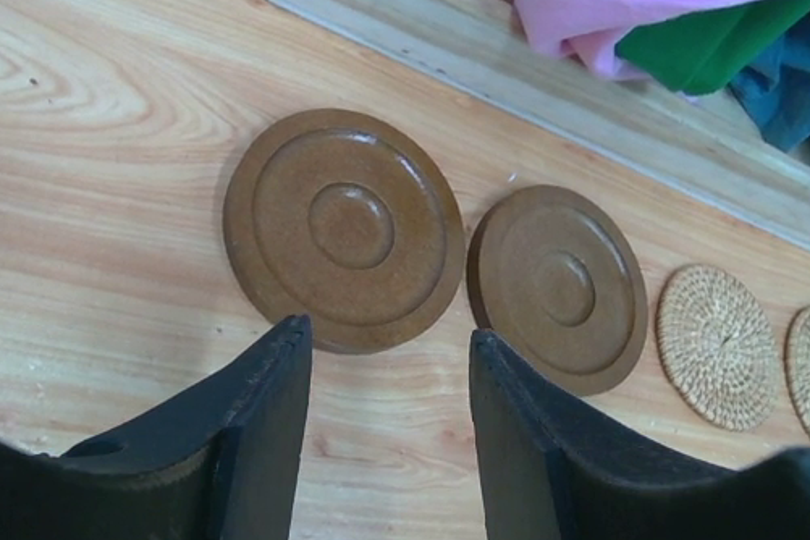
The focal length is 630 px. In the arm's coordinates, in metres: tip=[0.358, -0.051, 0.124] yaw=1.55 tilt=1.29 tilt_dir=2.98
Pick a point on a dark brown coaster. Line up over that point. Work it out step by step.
Dark brown coaster: pixel (343, 233)
Spot straight below the gripper: (261, 403)
Gap right in the picture ≈ 0.025 m
Gap up in the picture ≈ 0.074 m
Picture right, in the arm's axes = (cos(yaw), sin(yaw)) = (cos(1.55), sin(1.55)) = (0.021, 1.000)
Picture up, in the arm's axes = (-sin(yaw), cos(yaw)) = (-1.000, 0.021)
Move = gap right × picture right + gap up × picture up = 0.025 × (0.021, 1.000) + 0.074 × (-1.000, 0.021) = (-0.073, 0.027) m
Target = tip + move = (0.358, -0.051) + (-0.073, 0.027) = (0.285, -0.024) m
Distance to move = √((-0.073)² + 0.027²) = 0.078 m
Lined up already (within 0.02 m)? 0.078 ≥ 0.02, so no
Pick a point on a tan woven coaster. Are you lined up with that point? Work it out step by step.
Tan woven coaster: pixel (717, 350)
Spot straight below the gripper: (261, 403)
Gap right in the picture ≈ 0.261 m
Gap up in the picture ≈ 0.055 m
Picture right, in the arm's axes = (cos(yaw), sin(yaw)) = (cos(1.55), sin(1.55)) = (0.021, 1.000)
Picture up, in the arm's axes = (-sin(yaw), cos(yaw)) = (-1.000, 0.021)
Move = gap right × picture right + gap up × picture up = 0.261 × (0.021, 1.000) + 0.055 × (-1.000, 0.021) = (-0.050, 0.262) m
Target = tip + move = (0.358, -0.051) + (-0.050, 0.262) = (0.308, 0.211) m
Distance to move = √((-0.050)² + 0.262²) = 0.267 m
Lined up (within 0.02 m)? 0.267 ≥ 0.02, so no
